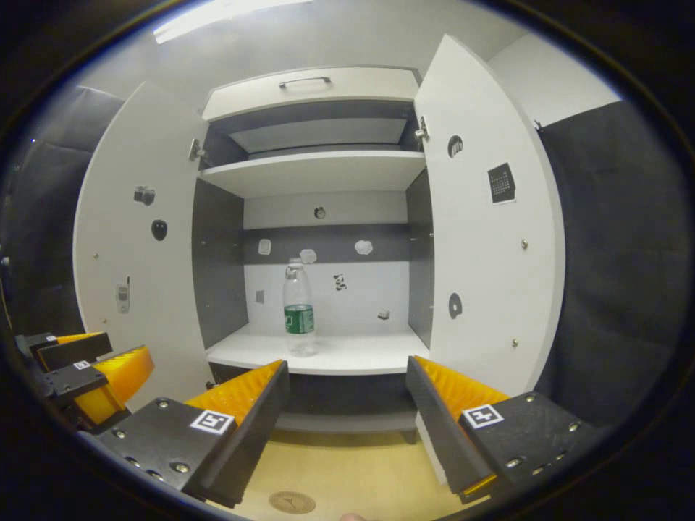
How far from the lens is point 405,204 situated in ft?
2.149

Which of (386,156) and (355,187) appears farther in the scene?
(355,187)

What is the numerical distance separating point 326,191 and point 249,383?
63.6 centimetres

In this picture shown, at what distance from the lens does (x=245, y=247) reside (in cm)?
66.6

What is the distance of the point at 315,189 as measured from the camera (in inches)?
24.61

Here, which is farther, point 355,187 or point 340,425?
point 355,187

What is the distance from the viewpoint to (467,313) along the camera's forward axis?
278mm

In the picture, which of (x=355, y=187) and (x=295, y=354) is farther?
(x=355, y=187)

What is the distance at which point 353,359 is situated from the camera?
41.6 centimetres

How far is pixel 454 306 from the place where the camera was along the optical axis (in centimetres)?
32.0

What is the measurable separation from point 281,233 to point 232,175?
259mm

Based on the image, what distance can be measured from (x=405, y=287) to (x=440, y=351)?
321 mm

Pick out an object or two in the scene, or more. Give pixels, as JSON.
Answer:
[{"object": "white wall", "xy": [552, 76]}, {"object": "light wooden tabletop", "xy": [350, 478]}]

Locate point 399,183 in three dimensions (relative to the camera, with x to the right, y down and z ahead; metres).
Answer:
(0.144, -0.239, 0.590)

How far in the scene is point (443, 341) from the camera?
34.9 cm

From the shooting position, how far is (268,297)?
0.671 meters

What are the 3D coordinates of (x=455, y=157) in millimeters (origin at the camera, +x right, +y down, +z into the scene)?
(157, -170, 279)

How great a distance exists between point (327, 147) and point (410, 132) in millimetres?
287
